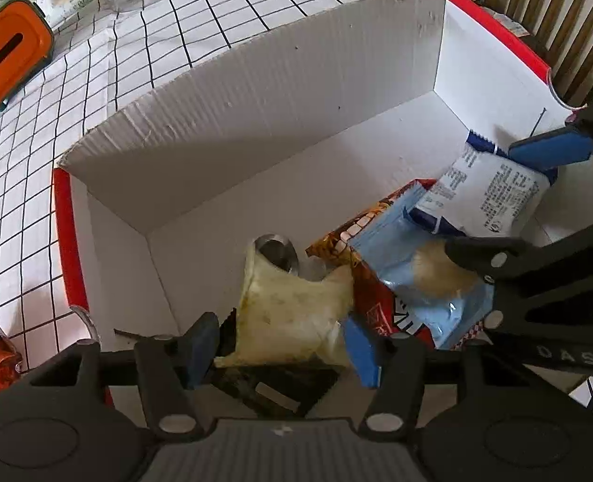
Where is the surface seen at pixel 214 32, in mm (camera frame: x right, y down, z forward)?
(-95, -247, 357)

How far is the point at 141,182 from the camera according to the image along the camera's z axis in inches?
8.51

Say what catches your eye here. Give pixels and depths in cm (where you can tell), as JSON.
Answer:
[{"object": "box", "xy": [285, 76], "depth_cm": 20.2}, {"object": "yellow packet", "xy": [292, 313]}]

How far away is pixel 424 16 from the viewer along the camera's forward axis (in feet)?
0.638

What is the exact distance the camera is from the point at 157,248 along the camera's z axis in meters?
0.257

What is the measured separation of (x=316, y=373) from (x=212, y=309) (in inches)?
3.44

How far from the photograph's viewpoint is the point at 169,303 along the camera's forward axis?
24.0 centimetres

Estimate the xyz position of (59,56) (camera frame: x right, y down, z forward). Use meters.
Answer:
(-0.386, -0.304, 0.423)

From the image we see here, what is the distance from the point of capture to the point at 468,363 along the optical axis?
8.1cm

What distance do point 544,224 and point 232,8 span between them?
0.416 meters

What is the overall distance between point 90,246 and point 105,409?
0.437ft

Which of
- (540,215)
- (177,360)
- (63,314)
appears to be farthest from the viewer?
(63,314)

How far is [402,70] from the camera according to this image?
23.6 centimetres

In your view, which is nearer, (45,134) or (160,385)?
(160,385)

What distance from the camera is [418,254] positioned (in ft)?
0.574

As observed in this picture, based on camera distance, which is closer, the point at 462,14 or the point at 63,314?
the point at 462,14

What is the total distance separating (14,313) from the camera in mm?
262
